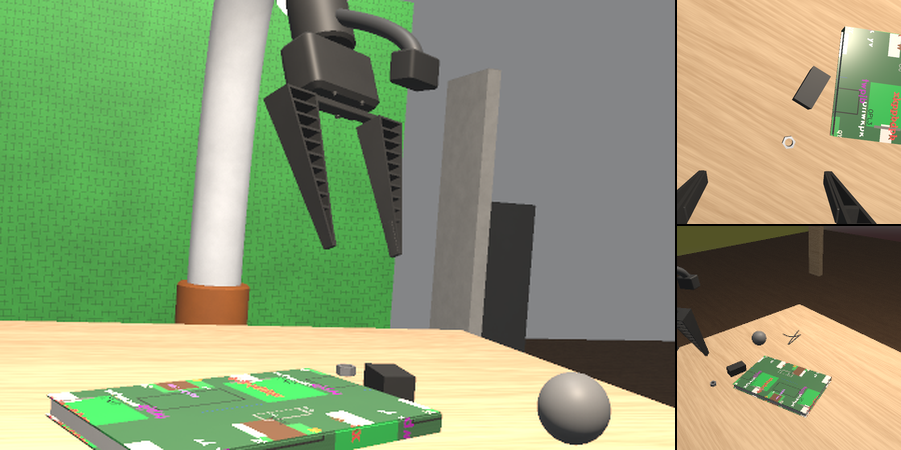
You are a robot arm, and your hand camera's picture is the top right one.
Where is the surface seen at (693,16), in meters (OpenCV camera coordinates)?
(-0.108, -0.108, 0.208)

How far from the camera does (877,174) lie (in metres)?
0.23

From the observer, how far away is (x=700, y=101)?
20.5 centimetres

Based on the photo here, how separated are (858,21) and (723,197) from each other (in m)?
0.25

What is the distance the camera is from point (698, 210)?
0.656 ft

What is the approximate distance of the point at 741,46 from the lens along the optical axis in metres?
0.21

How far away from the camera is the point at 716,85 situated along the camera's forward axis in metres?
0.21

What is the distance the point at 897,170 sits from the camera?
228 millimetres

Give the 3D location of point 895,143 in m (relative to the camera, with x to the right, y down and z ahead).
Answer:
(0.116, 0.034, 0.217)

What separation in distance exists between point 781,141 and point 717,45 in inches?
5.14

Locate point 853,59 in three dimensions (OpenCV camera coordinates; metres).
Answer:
(0.071, -0.058, 0.215)

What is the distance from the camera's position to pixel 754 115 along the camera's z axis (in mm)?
211

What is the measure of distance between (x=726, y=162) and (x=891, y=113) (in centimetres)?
19.0

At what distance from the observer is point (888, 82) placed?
0.22 m

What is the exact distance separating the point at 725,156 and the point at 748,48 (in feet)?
0.41

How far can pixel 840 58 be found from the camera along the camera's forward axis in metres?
0.22
